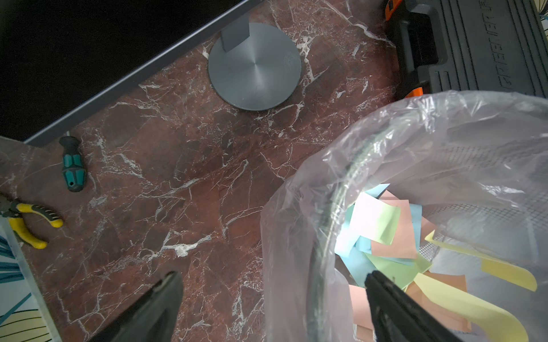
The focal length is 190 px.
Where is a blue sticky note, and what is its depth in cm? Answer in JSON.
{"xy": [358, 264], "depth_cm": 26.9}
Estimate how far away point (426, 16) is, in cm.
38.2
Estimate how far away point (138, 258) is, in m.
0.341
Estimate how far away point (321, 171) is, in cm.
11.0
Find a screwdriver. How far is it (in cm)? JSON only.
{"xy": [75, 172], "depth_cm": 34.1}
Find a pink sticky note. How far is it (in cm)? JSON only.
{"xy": [358, 295], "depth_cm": 24.1}
